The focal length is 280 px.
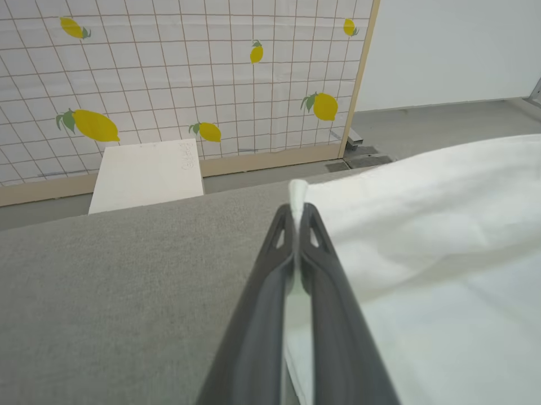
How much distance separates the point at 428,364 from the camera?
178 millimetres

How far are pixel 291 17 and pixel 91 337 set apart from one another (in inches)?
26.70

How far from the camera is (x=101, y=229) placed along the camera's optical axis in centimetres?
26.7

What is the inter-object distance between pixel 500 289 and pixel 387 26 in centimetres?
92.4

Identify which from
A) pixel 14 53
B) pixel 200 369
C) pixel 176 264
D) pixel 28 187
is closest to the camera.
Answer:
pixel 200 369

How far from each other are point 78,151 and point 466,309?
82.3cm

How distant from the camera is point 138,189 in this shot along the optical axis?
608 mm

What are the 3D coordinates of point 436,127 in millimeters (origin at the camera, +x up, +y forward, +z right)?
(330, 1151, 724)

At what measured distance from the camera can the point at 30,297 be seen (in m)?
0.213

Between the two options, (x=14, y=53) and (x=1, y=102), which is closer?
(x=14, y=53)

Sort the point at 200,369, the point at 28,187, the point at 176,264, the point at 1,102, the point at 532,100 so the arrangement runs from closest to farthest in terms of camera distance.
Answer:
the point at 200,369 → the point at 176,264 → the point at 1,102 → the point at 28,187 → the point at 532,100

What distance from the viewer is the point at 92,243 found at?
25.4 cm

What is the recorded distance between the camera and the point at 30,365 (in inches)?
7.02

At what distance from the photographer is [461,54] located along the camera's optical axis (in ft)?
3.267

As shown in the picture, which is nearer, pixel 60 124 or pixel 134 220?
pixel 134 220

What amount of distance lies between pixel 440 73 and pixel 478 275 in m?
1.116

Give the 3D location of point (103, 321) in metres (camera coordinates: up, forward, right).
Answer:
(-0.083, 0.199, -0.116)

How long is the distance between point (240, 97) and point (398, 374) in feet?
2.216

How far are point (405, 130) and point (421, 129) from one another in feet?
0.281

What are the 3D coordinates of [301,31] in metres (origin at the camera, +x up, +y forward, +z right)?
(0.405, 0.631, 0.072)

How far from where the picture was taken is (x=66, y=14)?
0.500 metres

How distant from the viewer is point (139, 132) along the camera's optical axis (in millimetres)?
703

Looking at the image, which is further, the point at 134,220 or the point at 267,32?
the point at 267,32
